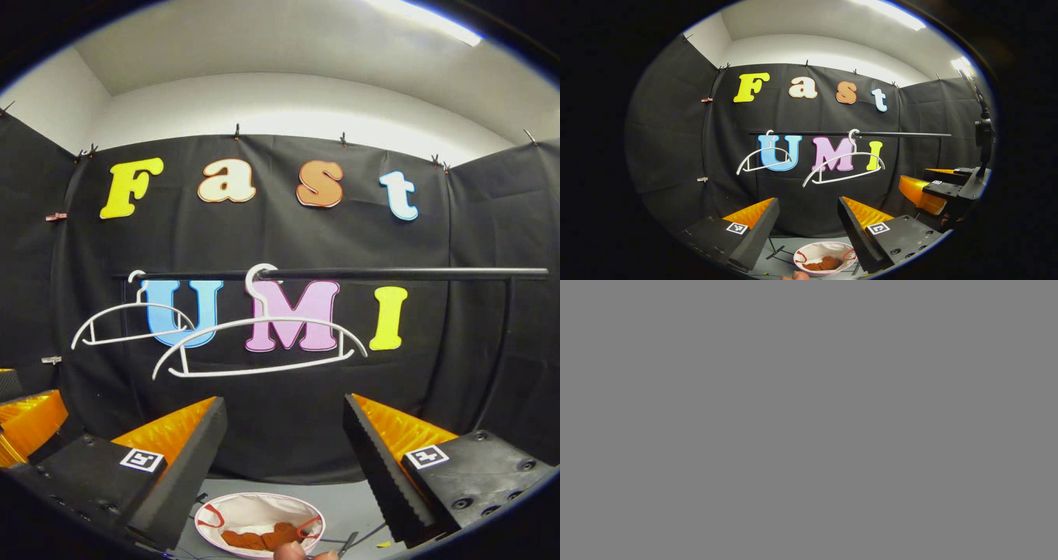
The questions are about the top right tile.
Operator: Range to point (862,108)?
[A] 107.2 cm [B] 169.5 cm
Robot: A
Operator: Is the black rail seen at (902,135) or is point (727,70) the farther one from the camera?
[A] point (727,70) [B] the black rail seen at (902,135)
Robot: A
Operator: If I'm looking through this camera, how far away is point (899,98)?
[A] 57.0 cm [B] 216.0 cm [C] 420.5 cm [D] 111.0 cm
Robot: D
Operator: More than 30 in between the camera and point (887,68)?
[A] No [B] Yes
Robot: B
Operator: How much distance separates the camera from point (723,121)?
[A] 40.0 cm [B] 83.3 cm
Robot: B
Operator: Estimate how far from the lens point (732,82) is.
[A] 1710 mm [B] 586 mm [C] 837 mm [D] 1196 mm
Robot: C
